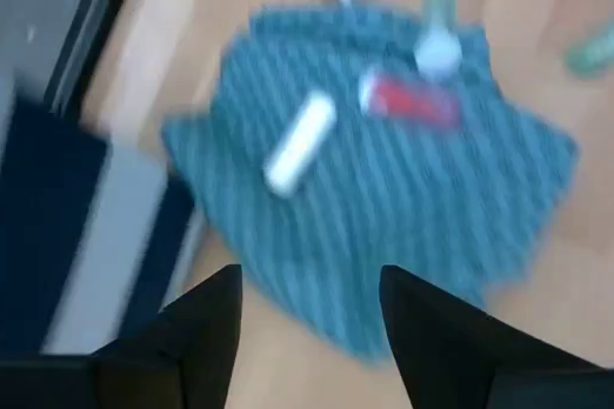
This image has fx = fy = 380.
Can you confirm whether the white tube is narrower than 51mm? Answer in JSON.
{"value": true}
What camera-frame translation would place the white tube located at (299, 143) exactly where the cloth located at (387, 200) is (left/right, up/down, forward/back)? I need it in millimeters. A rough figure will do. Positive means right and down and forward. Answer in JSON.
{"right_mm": 67, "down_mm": 46, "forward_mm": -12}
